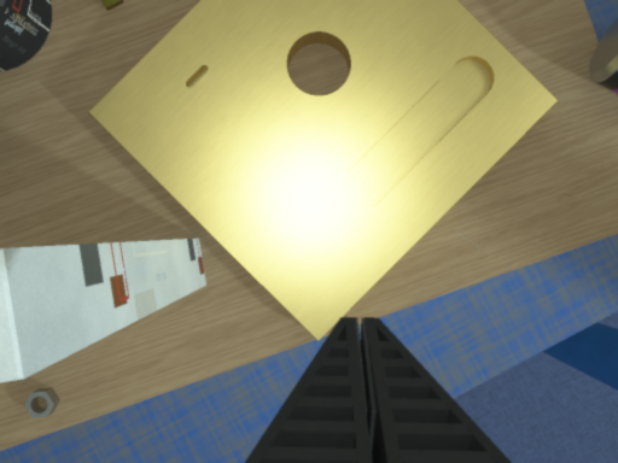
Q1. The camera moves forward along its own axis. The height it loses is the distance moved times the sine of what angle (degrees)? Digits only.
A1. 90

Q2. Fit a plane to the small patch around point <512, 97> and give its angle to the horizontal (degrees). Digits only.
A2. 0

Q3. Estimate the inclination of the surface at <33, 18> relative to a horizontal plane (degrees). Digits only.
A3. 90

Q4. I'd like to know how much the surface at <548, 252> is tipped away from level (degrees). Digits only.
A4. 1

